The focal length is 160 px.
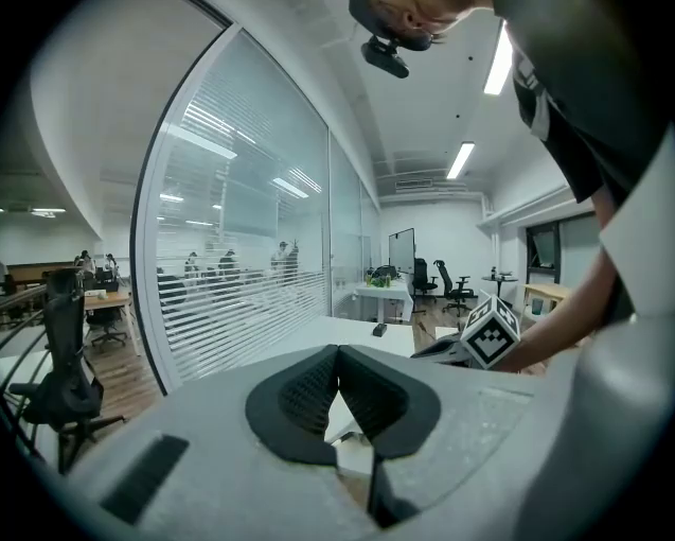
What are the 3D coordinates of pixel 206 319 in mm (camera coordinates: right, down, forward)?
(-435, 165, 433)

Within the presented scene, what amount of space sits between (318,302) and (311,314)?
0.122m

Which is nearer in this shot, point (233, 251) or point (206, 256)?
point (206, 256)

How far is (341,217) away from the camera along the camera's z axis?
1521 mm

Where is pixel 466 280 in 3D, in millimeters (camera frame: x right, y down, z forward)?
(3530, 288, 3691)

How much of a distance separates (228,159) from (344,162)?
1.490 metres

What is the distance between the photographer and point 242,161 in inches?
20.73

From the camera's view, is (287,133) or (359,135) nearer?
(287,133)

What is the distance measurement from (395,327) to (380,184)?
4.180m

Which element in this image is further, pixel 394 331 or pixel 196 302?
pixel 394 331

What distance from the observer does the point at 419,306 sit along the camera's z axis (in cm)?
340.9

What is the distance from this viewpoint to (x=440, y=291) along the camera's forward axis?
3.921 m

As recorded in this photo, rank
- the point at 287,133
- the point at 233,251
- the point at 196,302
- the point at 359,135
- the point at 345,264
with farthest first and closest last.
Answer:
the point at 359,135, the point at 345,264, the point at 287,133, the point at 233,251, the point at 196,302

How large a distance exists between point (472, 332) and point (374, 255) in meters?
3.245

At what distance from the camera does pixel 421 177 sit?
345.4cm

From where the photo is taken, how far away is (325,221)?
48.69 inches

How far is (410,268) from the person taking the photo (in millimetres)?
3034

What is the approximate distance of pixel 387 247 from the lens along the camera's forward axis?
4445mm

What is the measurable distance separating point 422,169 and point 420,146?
90.1 centimetres

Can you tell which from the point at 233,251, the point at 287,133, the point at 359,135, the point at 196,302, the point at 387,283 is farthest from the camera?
the point at 359,135

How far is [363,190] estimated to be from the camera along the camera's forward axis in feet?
8.090

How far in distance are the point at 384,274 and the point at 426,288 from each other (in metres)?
2.243

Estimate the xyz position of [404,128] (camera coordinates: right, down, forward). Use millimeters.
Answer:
(1177, -2488, 2137)
